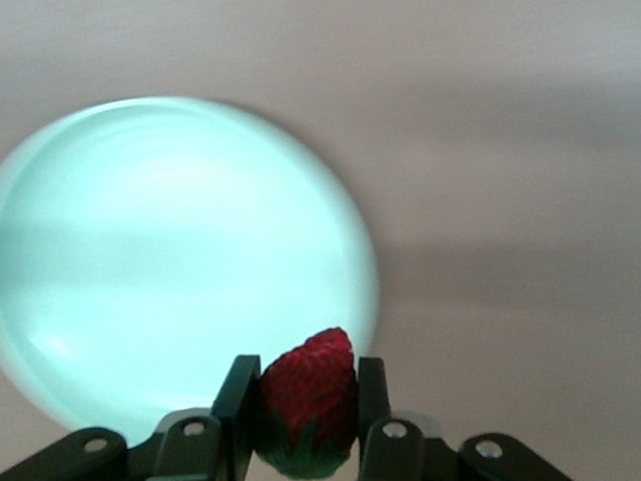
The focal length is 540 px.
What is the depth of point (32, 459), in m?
0.104
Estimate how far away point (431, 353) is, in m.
0.305
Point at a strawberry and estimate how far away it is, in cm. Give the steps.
Position in the image: (307, 389)
Opposite edges: (305, 341), (305, 478)
Size in pixels = 478 - 341 = 137 px
Real size ≈ 3.4 cm
Depth = focal length * real size / size in pixels = 540 * 3.4 / 137 = 13.4 cm
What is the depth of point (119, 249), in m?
0.288
